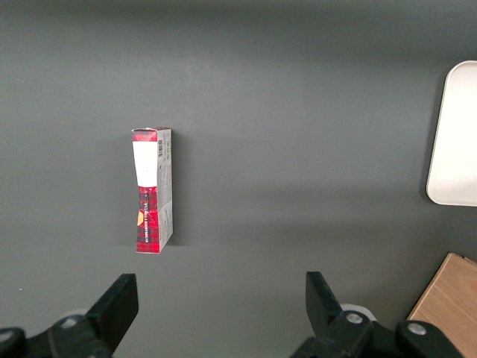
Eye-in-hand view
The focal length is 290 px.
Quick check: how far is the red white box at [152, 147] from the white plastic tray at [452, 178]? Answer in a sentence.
The vector from the red white box at [152, 147] to the white plastic tray at [452, 178] has a length of 0.551 m.
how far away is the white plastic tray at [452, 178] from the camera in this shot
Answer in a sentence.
The camera's distance to the white plastic tray at [452, 178] comes out to 0.547 m.
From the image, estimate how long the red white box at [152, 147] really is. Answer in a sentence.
The estimate for the length of the red white box at [152, 147] is 0.206 m.
